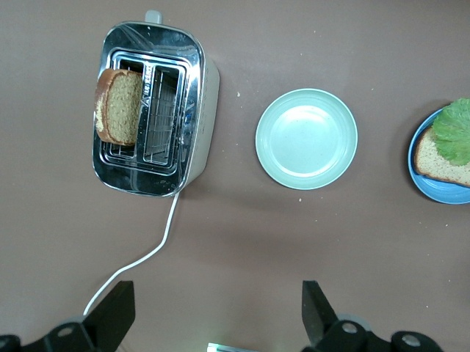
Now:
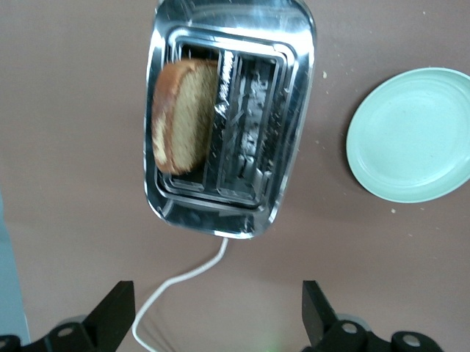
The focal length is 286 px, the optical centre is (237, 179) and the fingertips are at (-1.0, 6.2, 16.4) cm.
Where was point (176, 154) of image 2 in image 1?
[111, 126]
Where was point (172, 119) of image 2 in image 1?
[107, 101]
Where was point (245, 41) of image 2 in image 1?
[159, 58]
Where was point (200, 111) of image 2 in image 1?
[134, 104]
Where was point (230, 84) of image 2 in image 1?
[151, 85]
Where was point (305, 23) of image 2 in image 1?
[195, 48]
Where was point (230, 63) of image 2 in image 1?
[150, 71]
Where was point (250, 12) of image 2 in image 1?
[161, 41]
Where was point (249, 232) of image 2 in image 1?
[167, 192]
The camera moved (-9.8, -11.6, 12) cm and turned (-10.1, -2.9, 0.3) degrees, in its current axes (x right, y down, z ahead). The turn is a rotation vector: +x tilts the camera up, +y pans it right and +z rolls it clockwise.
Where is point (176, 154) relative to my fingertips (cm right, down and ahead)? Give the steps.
In image 1: (111, 126)
Lens distortion: small
Corrected for the turn = (111, 126) rotated by (10.1, 2.9, -0.3) degrees = (122, 74)
Disparity in y = 74 − 154 = -80 px
Pixels from centre = 74 − 179 = -105 px
Depth = (focal length × move down − pixels from centre × move ahead) / disparity = (286 × (-11.6) − (-105) × 12) / (-80) = (-3317.6 − (-1260)) / (-80) = -2057.6 / (-80) = 25.7 cm
Right of the camera = (x − centre x) × depth / focal length = (176 − 237) × 25.7 / 286 = -5.5 cm
Down from the camera = (y − centre y) × depth / focal length = (154 − 179) × 25.7 / 286 = -2.2 cm
Offset = (right, down, depth) − fingertips = (-5.5, -2.2, 25.7) − (-1.0, 6.2, 16.4) = (-4.5, -8.4, 9.3) cm
Would the fingertips close on that exact spot? no
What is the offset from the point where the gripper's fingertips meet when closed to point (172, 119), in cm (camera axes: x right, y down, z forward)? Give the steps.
In image 1: (107, 101)
Lens distortion: small
Corrected for the turn = (107, 101) rotated by (10.1, 2.9, -0.3) degrees = (116, 47)
Disparity in y = 47 − 119 = -72 px
Pixels from centre = 47 − 179 = -132 px
Depth = (focal length × move down − pixels from centre × move ahead) / disparity = (286 × (-11.6) − (-132) × 12) / (-72) = (-3317.6 − (-1584)) / (-72) = -1733.6 / (-72) = 24.1 cm
Right of the camera = (x − centre x) × depth / focal length = (172 − 237) × 24.1 / 286 = -5.5 cm
Down from the camera = (y − centre y) × depth / focal length = (119 − 179) × 24.1 / 286 = -5.1 cm
Offset = (right, down, depth) − fingertips = (-5.5, -5.1, 24.1) − (-1.0, 6.2, 16.4) = (-4.5, -11.3, 7.7) cm
Would the fingertips close on that exact spot? no
